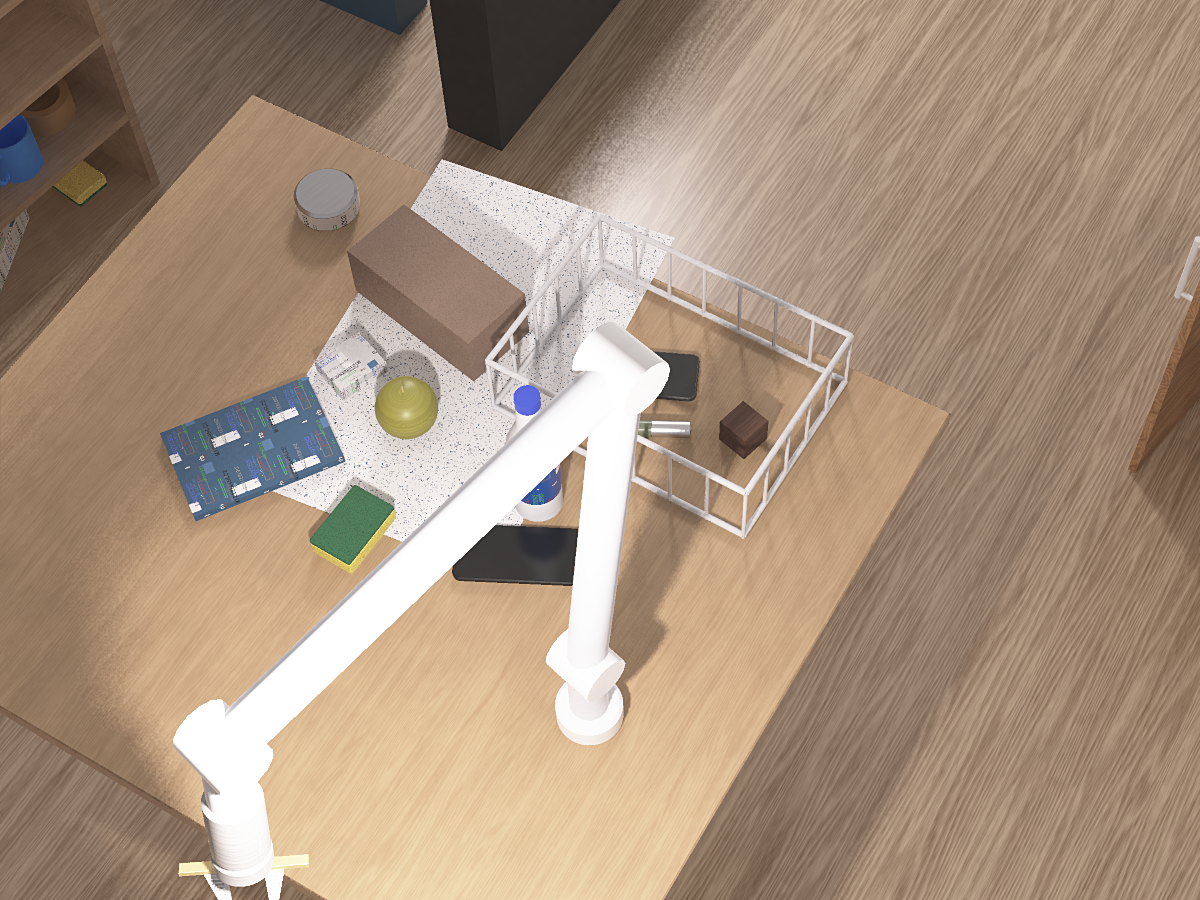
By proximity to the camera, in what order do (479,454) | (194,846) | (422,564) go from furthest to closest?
(194,846) > (479,454) > (422,564)

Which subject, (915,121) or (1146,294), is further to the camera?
(915,121)

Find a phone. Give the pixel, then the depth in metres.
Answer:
[521,556], 2.358 metres

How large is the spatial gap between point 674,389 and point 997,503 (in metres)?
0.934

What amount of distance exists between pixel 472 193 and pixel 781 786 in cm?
100.6

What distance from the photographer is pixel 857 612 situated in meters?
3.117

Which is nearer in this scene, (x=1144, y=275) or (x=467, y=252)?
(x=467, y=252)

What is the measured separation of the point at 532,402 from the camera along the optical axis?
7.238 ft

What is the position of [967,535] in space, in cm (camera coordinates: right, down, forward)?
(59.1, 13.7, 318.3)

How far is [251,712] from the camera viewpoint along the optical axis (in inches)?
66.43

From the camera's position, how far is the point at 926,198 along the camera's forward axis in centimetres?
354.4

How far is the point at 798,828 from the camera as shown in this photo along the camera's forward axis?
2.933 meters

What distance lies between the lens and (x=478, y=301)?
246.1 cm

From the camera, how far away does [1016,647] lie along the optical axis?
3076 millimetres

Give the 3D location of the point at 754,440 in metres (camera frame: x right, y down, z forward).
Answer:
(0.188, -0.012, 2.414)

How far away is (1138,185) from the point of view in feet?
11.629

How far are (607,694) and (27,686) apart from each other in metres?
0.680

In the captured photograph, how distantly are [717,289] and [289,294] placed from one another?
1.066 metres
